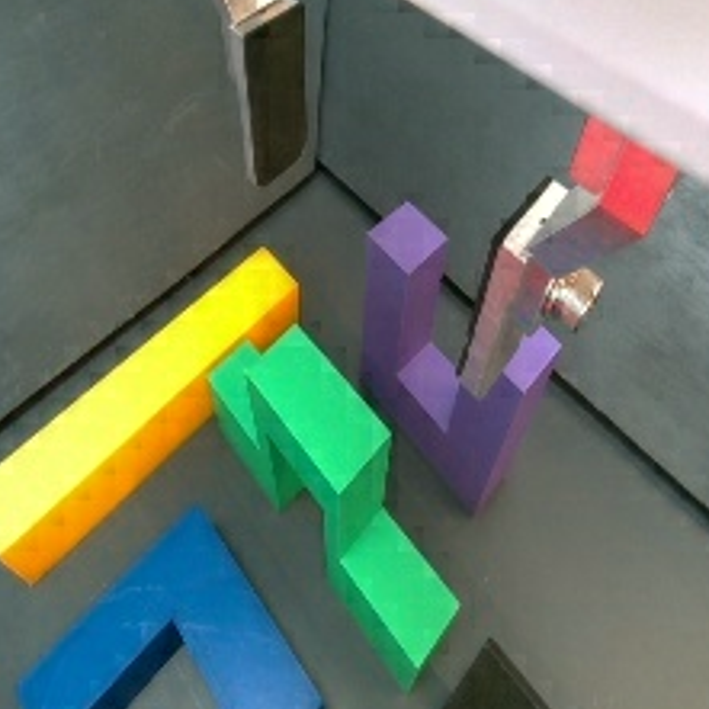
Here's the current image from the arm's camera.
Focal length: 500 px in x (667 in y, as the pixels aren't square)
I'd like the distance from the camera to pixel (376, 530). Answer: approximately 24.7 centimeters
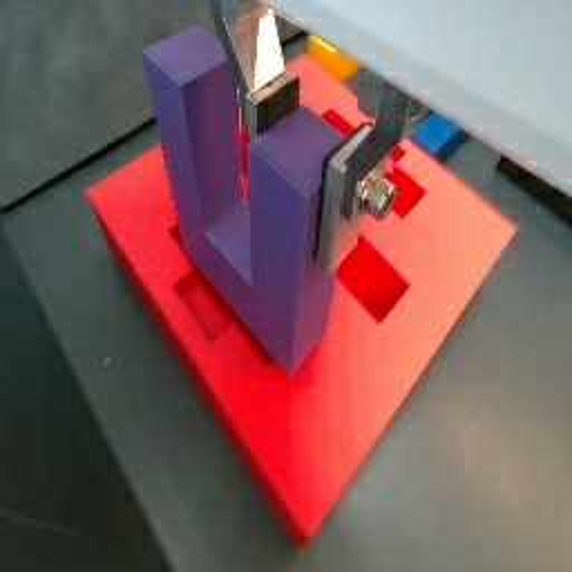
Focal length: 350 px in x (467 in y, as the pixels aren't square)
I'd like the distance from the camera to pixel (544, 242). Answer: approximately 33.2 centimeters
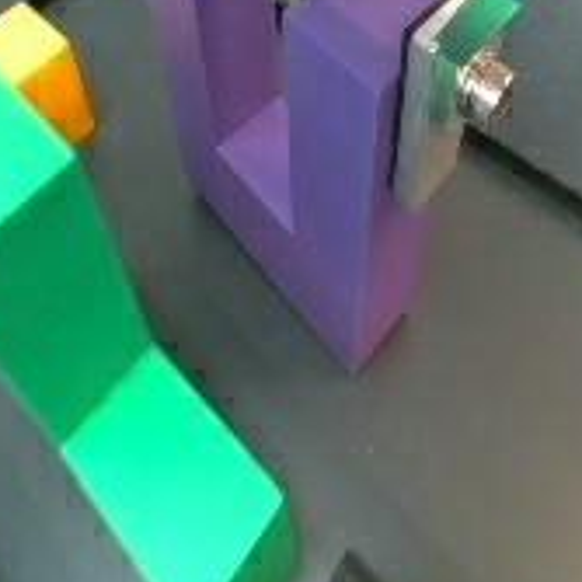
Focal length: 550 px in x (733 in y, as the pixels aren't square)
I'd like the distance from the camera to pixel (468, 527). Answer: approximately 17.1 centimeters
